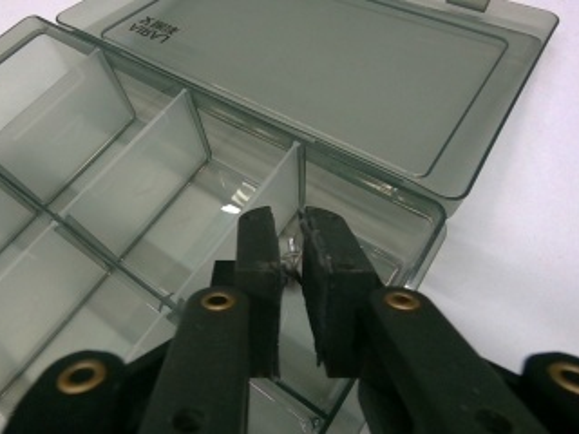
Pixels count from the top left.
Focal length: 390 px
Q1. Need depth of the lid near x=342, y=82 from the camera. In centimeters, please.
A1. 19.1 centimeters.

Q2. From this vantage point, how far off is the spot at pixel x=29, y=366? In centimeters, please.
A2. 13.4 centimeters.

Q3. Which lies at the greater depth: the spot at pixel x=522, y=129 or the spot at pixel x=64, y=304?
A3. The spot at pixel x=522, y=129.

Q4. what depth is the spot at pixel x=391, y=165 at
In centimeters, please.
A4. 16.5 centimeters.

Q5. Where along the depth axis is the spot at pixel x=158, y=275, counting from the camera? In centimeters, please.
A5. 14.9 centimeters.

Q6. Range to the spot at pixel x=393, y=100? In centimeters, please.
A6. 18.4 centimeters.

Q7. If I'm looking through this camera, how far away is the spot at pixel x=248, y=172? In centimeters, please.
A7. 17.1 centimeters.

